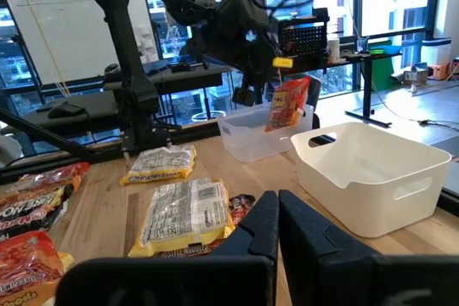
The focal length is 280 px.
Input: For alignment with the red-orange Maruchan packet at (19, 263), is a left correction of the hand required?
[A] Yes
[B] No
Output: A
Input: Given the gripper's current pointing direction, how far ahead of the fingertips is the red-orange Maruchan packet at (19, 263)?
[A] 449 millimeters
[B] 286 millimeters
[C] 182 millimeters
[D] 116 millimeters
Output: D
